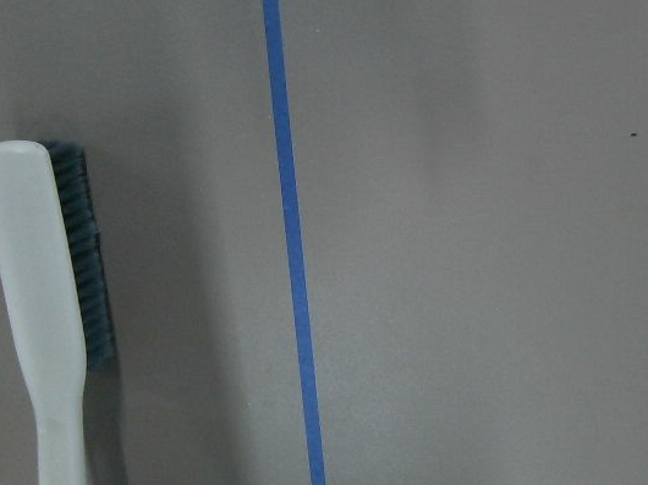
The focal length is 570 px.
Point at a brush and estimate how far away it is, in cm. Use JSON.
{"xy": [34, 182], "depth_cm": 31.0}
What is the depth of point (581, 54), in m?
0.366
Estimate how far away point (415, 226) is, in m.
0.374
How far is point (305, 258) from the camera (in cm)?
37.3
